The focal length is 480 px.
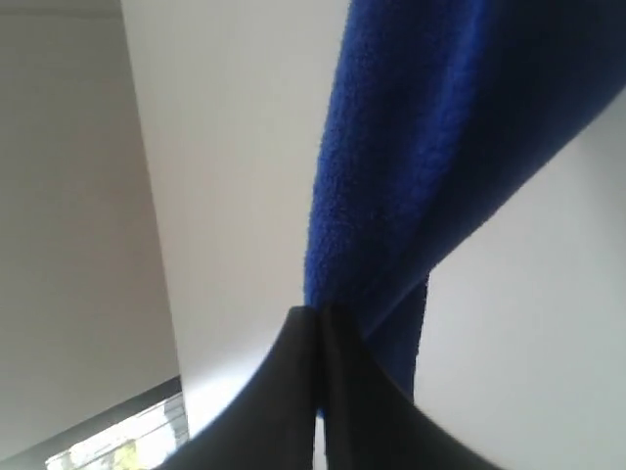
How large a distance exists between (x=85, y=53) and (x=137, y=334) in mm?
504

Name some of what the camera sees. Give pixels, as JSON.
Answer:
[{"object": "fuzzy blue towel", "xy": [431, 148]}]

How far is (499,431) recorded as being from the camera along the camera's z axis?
11.03 inches

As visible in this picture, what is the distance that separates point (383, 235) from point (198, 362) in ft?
1.764

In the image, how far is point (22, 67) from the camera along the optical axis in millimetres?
659

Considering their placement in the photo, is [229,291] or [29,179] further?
[29,179]

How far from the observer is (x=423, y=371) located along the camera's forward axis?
0.314m

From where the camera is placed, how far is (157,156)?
22.27 inches

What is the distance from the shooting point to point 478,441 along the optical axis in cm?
29.2

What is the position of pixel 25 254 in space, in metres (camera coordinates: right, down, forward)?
(-0.433, 0.062, 0.739)

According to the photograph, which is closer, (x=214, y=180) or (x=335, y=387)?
(x=335, y=387)

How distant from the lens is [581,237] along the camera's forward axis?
0.729 ft

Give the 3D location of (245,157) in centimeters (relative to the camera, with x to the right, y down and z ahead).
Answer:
(-5.7, -4.9, 42.2)

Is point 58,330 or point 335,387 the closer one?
point 335,387

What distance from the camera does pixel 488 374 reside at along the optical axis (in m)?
0.277

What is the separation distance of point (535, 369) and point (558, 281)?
53mm

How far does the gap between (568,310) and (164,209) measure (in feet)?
1.518

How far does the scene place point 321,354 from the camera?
0.095 m
